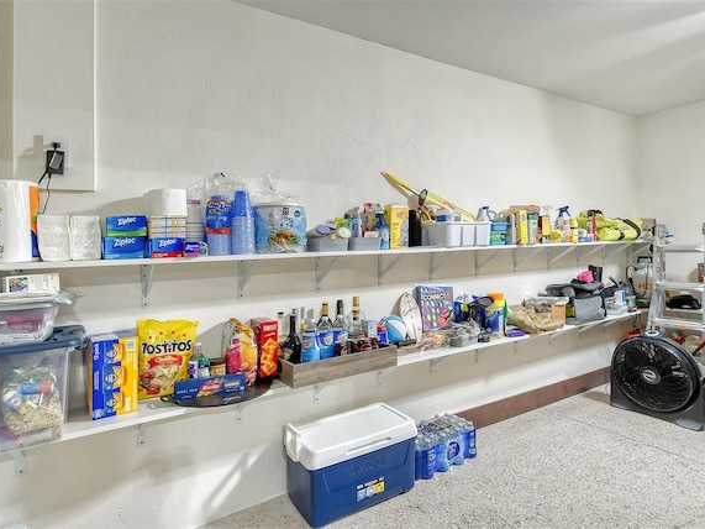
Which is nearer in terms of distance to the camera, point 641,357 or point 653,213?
point 641,357

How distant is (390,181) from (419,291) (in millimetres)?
672

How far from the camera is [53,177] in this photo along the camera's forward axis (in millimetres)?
1682

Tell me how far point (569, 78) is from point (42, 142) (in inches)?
123

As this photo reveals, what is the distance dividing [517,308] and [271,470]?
189 cm

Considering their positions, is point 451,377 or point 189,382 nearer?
point 189,382

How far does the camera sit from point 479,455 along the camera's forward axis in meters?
2.51

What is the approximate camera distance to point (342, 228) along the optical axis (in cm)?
208

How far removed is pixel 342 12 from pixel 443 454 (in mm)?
2359

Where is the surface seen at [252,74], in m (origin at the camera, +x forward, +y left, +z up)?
(2.08, 0.48, 0.91)

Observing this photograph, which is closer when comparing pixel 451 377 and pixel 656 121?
pixel 451 377

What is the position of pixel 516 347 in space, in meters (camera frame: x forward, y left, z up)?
(3.04, -1.19, -0.60)

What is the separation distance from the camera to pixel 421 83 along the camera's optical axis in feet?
8.59

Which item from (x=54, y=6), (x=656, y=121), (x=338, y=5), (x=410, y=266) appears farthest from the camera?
(x=656, y=121)

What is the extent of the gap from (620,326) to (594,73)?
2.19 metres

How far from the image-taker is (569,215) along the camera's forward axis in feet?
10.3

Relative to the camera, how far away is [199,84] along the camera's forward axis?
6.44 ft

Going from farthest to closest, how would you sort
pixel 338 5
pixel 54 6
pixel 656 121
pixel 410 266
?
1. pixel 656 121
2. pixel 410 266
3. pixel 338 5
4. pixel 54 6

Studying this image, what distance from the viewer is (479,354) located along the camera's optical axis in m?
2.85

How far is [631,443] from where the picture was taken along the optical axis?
259 cm

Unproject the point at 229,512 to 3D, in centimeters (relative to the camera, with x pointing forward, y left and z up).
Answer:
(204, 58, -116)

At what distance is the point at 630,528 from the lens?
73.1 inches

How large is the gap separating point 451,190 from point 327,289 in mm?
1101
